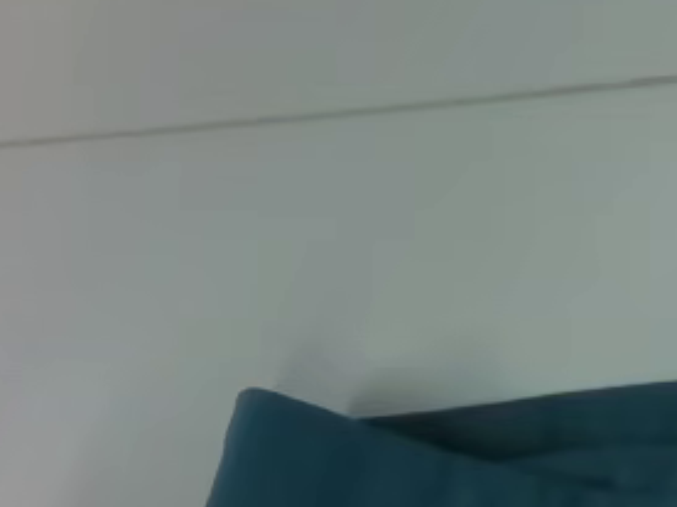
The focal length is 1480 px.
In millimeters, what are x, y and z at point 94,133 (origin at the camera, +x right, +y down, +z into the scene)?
(-110, -54, 702)

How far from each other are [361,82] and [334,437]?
170 millimetres

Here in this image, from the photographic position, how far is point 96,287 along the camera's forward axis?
0.637 m

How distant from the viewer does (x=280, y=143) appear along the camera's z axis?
1.992ft

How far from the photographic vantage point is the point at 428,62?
573 millimetres

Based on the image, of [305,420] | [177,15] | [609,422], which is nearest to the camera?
[609,422]

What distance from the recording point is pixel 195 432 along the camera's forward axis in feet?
1.799

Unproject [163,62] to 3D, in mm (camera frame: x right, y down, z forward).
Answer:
(-78, -86, 697)

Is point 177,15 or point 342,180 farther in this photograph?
point 177,15

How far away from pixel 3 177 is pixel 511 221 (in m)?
0.320

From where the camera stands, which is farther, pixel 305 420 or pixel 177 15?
pixel 177 15

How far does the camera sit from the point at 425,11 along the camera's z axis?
23.26 inches

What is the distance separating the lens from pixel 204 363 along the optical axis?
56.6 cm

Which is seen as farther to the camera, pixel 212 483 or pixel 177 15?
pixel 177 15

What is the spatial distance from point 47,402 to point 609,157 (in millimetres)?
260

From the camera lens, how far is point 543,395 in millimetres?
441

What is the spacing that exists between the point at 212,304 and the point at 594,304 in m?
0.178

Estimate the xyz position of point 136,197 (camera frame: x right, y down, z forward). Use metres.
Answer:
(-0.086, -0.024, 0.654)

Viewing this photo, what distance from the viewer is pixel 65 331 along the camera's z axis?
25.00 inches

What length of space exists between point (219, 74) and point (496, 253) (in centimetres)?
20.8

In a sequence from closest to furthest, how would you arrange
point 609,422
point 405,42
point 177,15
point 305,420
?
point 609,422
point 305,420
point 405,42
point 177,15

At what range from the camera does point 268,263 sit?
22.53 inches

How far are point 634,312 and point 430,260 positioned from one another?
0.092 metres
